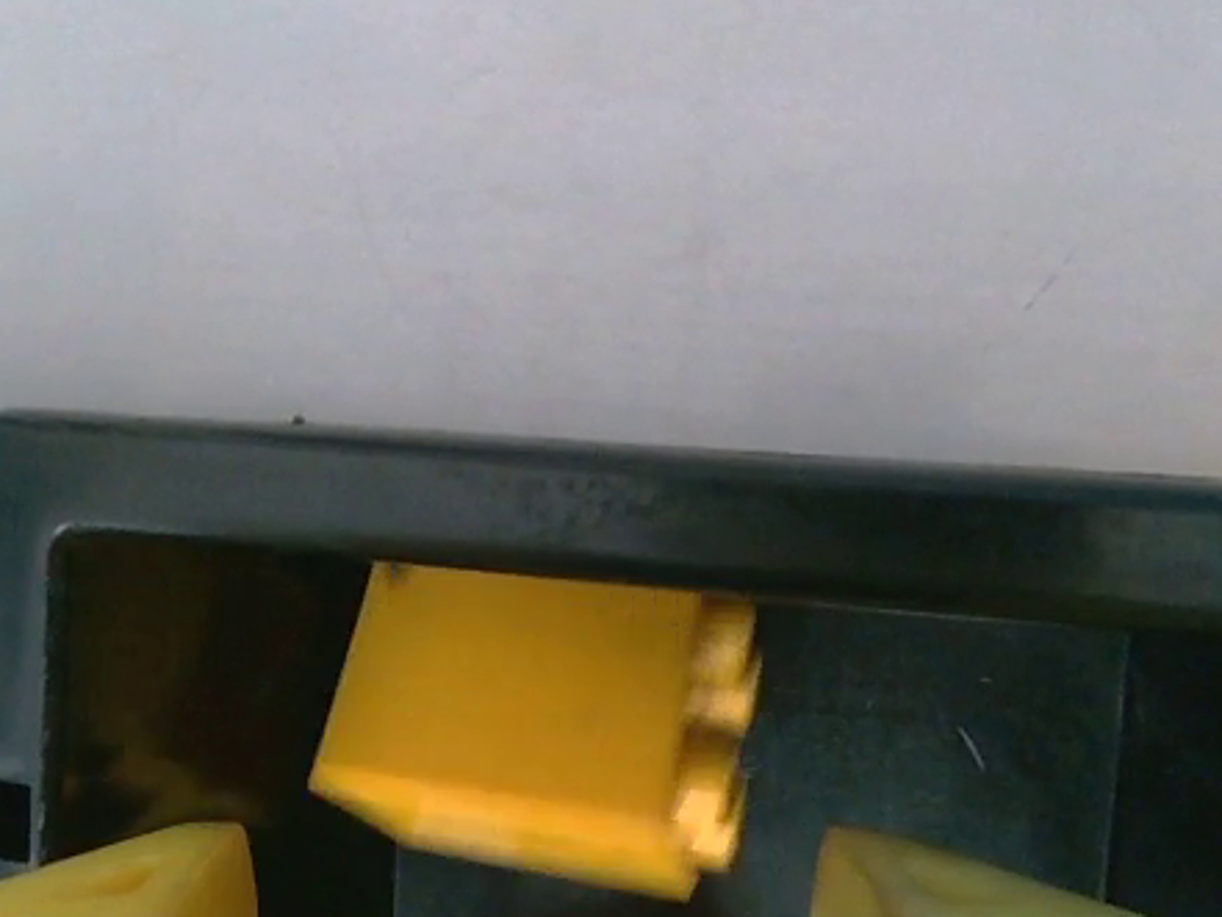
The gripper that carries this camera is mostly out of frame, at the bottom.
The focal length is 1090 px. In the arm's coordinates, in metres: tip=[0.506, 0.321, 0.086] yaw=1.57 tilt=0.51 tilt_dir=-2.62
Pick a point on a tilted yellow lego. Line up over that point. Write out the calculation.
Tilted yellow lego: at (538, 724)
Going straight down, the gripper lands at: (564, 836)
Gap right in the image ≈ -0.004 m
Gap up in the image ≈ 0.010 m
Image right, in the arm's axes = (cos(yaw), sin(yaw)) = (cos(1.57), sin(1.57)) = (0.001, 1.000)
Image up, in the arm's axes = (-sin(yaw), cos(yaw)) = (-1.000, 0.001)
Move = gap right × image right + gap up × image up = -0.004 × (0.001, 1.000) + 0.010 × (-1.000, 0.001) = (-0.010, -0.004) m
Goal = tip + move = (0.506, 0.321) + (-0.010, -0.004) = (0.496, 0.317) m
Length of the move = √((-0.010)² + (-0.004)²) = 0.011 m
Lined up to begin with (within 0.02 m)? 0.011 < 0.02, so yes
